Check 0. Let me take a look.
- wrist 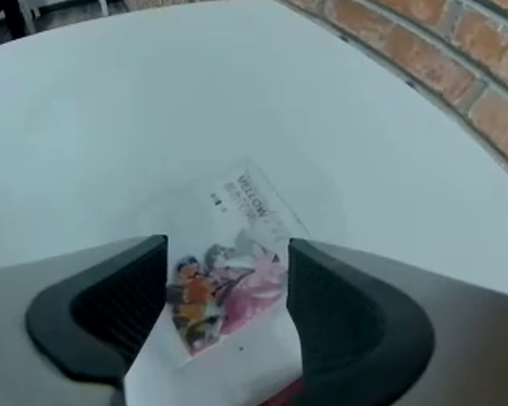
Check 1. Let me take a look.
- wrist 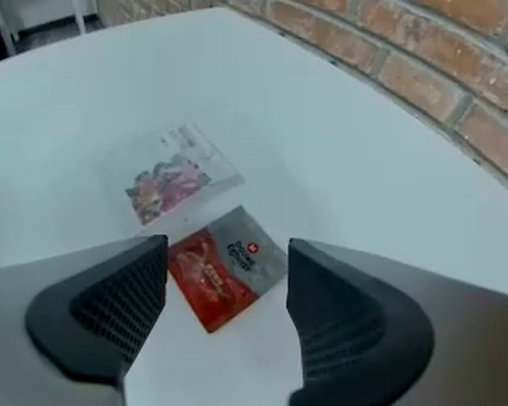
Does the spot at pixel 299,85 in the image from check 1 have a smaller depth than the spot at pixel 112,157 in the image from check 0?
No.
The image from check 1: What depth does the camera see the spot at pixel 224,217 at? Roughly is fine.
19 centimeters.
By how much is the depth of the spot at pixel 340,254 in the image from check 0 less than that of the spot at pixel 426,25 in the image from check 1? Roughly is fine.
12 centimeters.
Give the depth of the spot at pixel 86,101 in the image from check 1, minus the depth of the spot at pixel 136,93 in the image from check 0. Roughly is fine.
4 centimeters.
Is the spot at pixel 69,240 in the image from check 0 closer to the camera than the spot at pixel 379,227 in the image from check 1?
Yes.
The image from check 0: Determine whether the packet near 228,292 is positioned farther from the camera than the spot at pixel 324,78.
No.
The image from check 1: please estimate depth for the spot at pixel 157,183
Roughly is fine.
19 centimeters.
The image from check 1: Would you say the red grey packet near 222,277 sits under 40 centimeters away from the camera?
Yes.
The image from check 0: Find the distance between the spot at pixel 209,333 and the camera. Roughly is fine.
12 centimeters.
